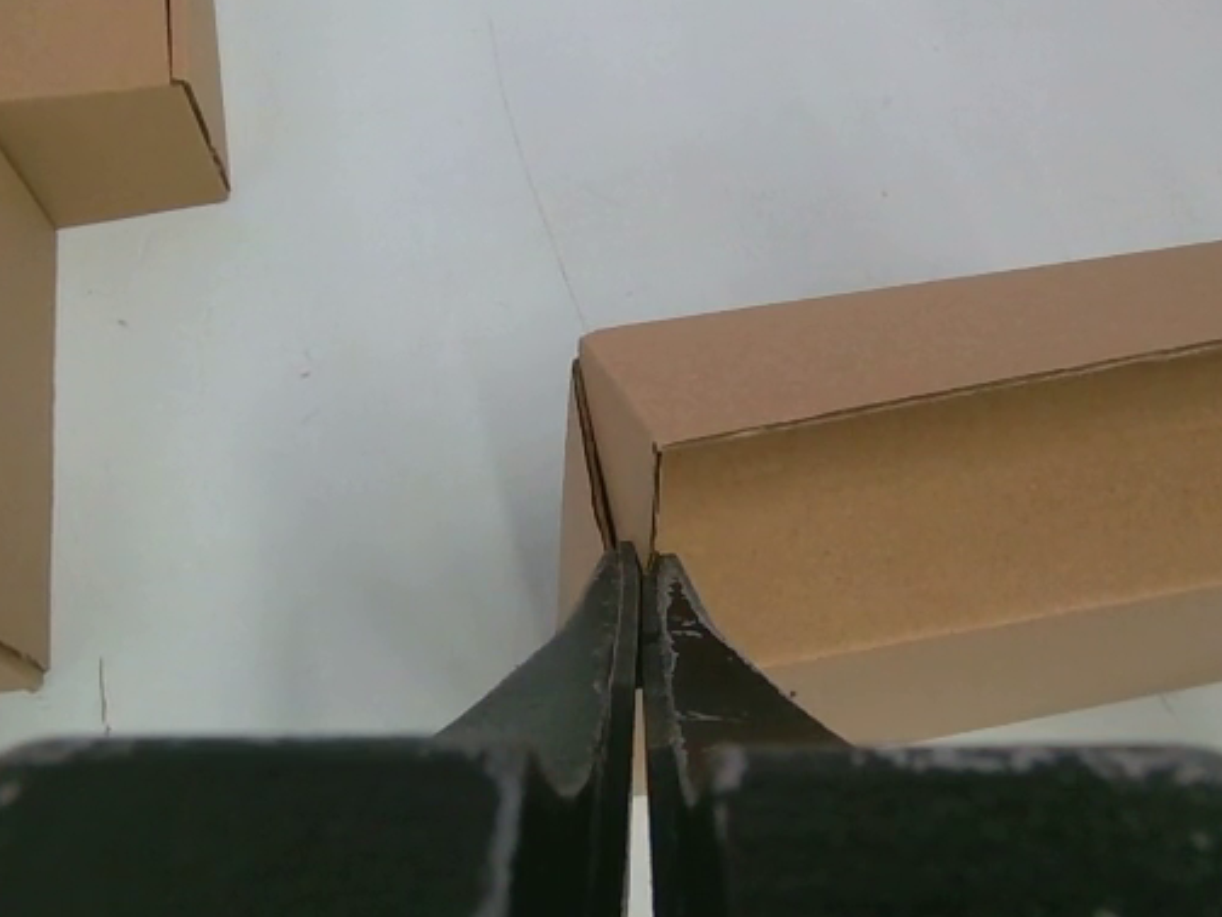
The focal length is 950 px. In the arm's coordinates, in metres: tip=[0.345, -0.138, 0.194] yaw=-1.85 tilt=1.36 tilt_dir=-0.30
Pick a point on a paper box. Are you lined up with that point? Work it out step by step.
Paper box: pixel (1000, 498)
Where the gripper would land if it went straight down: (586, 777)
Offset right in the picture ≈ 0.080 m
Offset up in the picture ≈ 0.033 m
Picture right, in the arm's axes = (cos(yaw), sin(yaw)) = (cos(-1.85), sin(-1.85)) = (-0.276, -0.961)
Picture up, in the arm's axes = (-sin(yaw), cos(yaw)) = (0.961, -0.276)
Move = offset right × picture right + offset up × picture up = 0.080 × (-0.276, -0.961) + 0.033 × (0.961, -0.276) = (0.010, -0.086) m
Goal = tip + move = (0.345, -0.138) + (0.010, -0.086) = (0.355, -0.224) m
Length of the move = √(0.010² + (-0.086)²) = 0.087 m
Lined up (within 0.02 m)? 0.087 ≥ 0.02, so no
